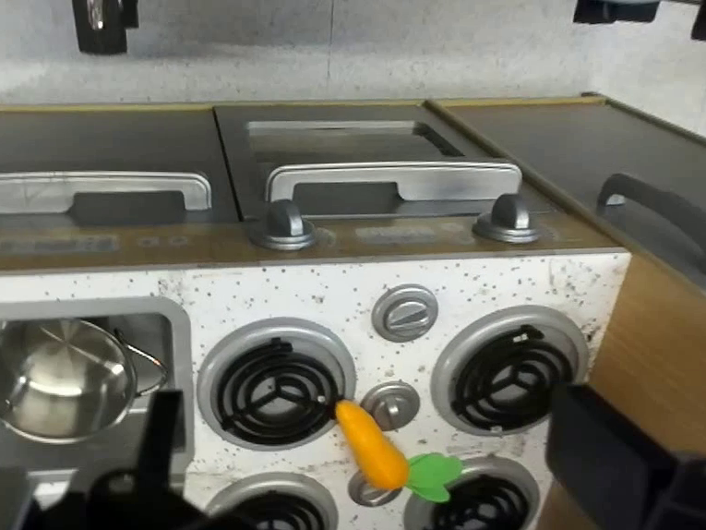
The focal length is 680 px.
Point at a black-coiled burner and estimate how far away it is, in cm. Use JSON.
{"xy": [508, 377], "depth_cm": 56.4}
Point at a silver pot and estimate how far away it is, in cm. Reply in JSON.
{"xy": [57, 375], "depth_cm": 57.8}
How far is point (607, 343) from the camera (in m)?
0.556
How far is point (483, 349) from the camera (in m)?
0.546
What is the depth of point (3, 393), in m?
0.571
